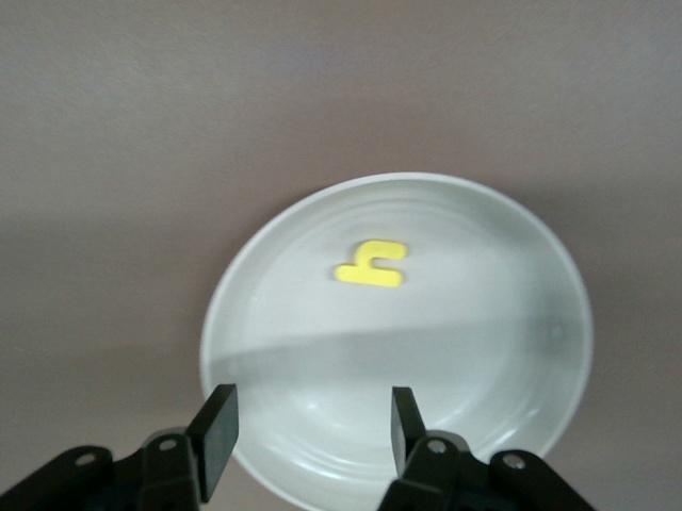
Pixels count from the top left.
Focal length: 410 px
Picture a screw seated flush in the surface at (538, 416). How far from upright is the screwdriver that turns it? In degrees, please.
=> 29
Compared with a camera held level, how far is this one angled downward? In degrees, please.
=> 76
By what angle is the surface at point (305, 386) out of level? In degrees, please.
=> 4
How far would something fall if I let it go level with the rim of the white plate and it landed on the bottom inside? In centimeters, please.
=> 1.9
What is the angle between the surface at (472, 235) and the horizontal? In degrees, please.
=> 19
